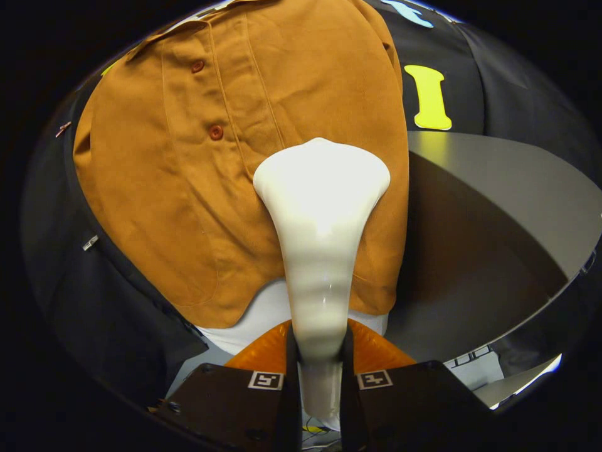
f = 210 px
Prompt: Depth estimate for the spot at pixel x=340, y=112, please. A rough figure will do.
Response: 143 millimetres

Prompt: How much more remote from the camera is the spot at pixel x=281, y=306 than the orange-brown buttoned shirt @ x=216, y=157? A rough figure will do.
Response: 86 millimetres

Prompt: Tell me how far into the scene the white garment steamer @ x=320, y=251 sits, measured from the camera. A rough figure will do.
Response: 117 millimetres

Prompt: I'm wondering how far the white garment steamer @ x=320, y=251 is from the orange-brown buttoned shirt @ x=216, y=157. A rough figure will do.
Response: 133 millimetres

